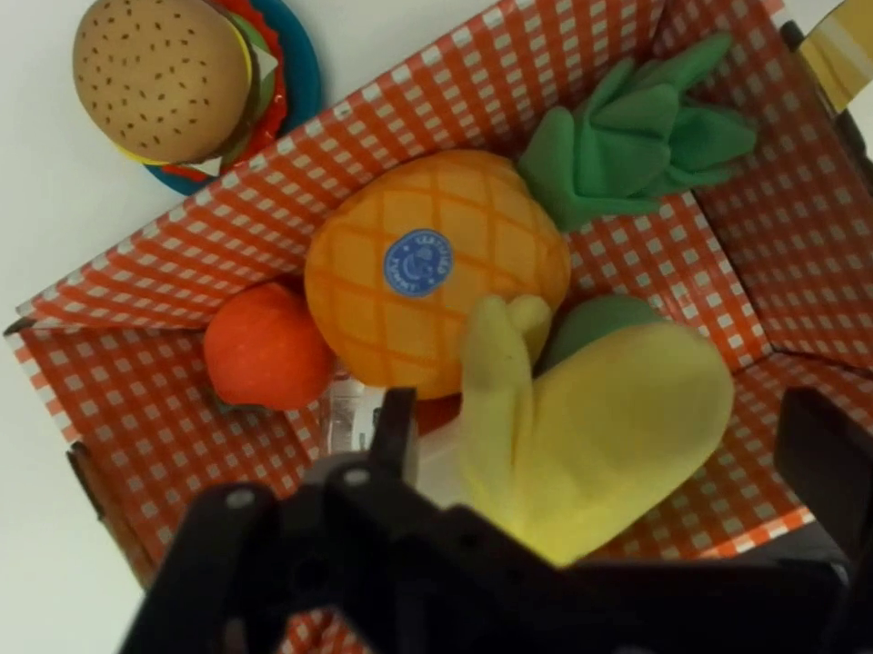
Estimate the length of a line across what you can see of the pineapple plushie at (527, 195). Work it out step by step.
Actual size ~ 16.1 cm
Opposite edges: (334, 350), (728, 36)
Size in pixels = sqrt((728 - 334)**2 + (350 - 36)**2) = 504 px
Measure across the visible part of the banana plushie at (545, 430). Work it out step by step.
Actual size ~ 7.0 cm
Opposite edges: (460, 415), (705, 460)
Size in pixels = sqrt((705 - 460)**2 + (460 - 415)**2) = 249 px
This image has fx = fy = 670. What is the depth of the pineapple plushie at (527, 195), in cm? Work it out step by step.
Depth = focal length * actual size / size in pixels = 670 * 16.1 / 504 = 21.4 cm
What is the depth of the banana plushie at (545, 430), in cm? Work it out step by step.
Depth = focal length * actual size / size in pixels = 670 * 7.0 / 249 = 18.8 cm
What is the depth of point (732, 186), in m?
0.249
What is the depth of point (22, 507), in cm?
35.1
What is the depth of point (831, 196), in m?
0.204
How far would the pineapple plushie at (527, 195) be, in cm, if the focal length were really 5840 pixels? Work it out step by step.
Depth = focal length * actual size / size in pixels = 5840 * 16.1 / 504 = 186.6 cm
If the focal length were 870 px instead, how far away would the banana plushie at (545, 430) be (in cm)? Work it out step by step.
Depth = focal length * actual size / size in pixels = 870 * 7.0 / 249 = 24.5 cm
